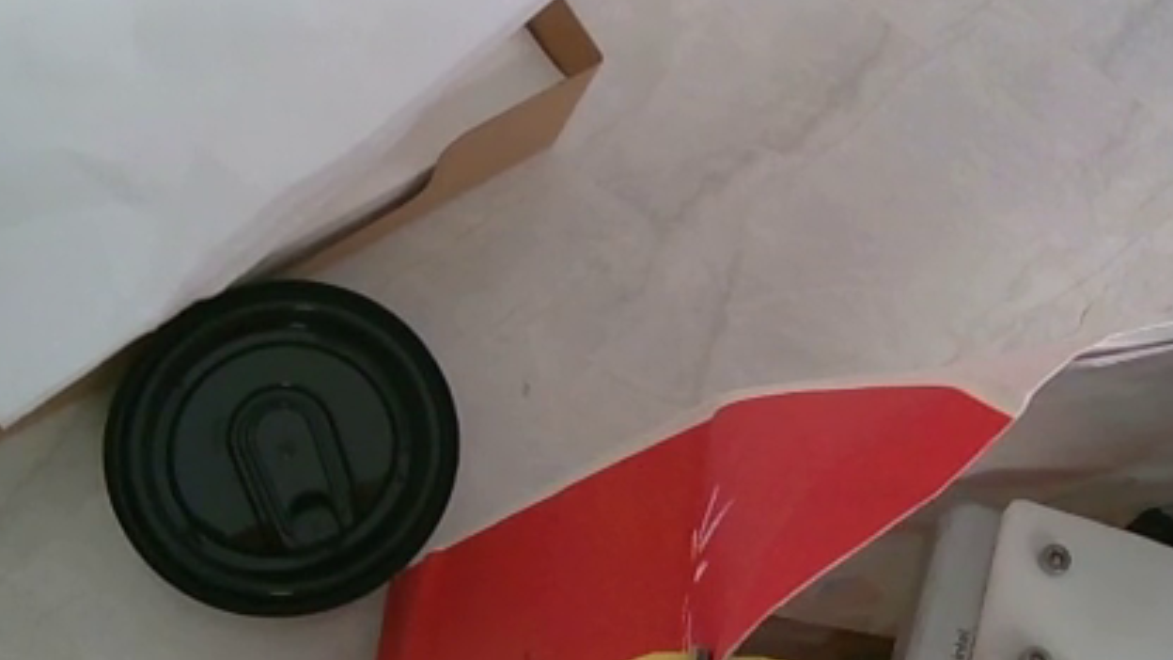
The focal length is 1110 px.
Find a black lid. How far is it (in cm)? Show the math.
Location: (280, 424)
Endpoints: (105, 448), (458, 448)
Span in pixels = 458 − 105 = 353 px
Physical span ≈ 9.2 cm
Depth = focal length × physical span / span in pixels = 1110 × 9.2 / 353 = 28.9 cm
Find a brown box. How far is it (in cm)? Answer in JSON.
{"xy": [517, 131], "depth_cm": 35.9}
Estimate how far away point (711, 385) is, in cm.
39.2
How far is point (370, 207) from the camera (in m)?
0.333
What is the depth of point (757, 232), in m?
0.421
